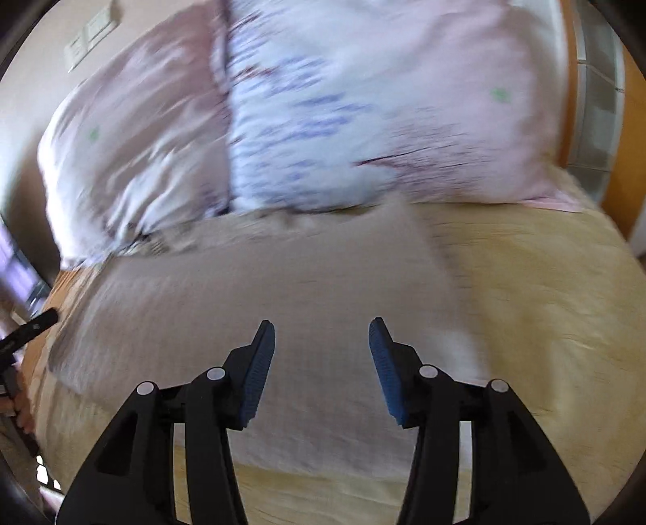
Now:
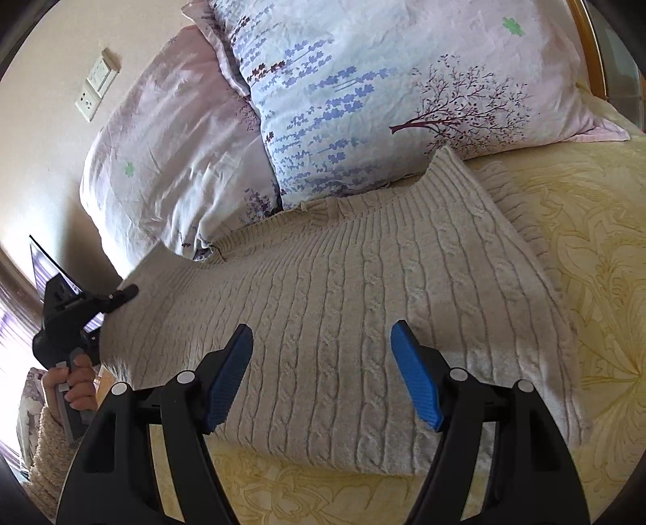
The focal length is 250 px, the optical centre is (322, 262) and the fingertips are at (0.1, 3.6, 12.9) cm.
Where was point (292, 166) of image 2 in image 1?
[253, 173]
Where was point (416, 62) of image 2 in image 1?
[399, 107]
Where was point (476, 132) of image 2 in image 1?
[434, 181]
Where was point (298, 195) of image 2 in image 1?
[250, 202]
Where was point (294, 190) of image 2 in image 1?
[248, 197]
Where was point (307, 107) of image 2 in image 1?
[284, 120]
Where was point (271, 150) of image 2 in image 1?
[236, 153]
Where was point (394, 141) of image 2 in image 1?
[355, 173]
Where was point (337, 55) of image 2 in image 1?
[329, 79]
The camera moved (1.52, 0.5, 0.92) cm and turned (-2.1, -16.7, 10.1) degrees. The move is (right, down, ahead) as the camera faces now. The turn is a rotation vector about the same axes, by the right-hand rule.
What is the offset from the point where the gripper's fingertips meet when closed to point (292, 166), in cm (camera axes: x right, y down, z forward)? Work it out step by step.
Same point in image 1: (253, 173)
Lens distortion: too large to triangulate
Depth ≈ 24.7 cm
Right of the camera ≈ -3.1 cm
Down from the camera ≈ -10.1 cm
From the fingertips = (right, down, depth) - fingertips = (-3.1, -10.1, 24.7) - (0.1, 3.6, 12.9) = (-3.2, -13.7, 11.8) cm
Is that point where the fingertips would close? no
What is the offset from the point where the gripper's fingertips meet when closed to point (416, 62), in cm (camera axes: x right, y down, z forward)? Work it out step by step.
Same point in image 1: (399, 107)
Lens distortion: too large to triangulate
Depth ≈ 14.8 cm
Right of the camera ≈ 7.9 cm
Down from the camera ≈ -16.8 cm
From the fingertips = (right, down, depth) - fingertips = (7.9, -16.8, 14.8) - (0.1, 3.6, 12.9) = (7.8, -20.4, 1.9) cm
Is that point where the fingertips would close? no
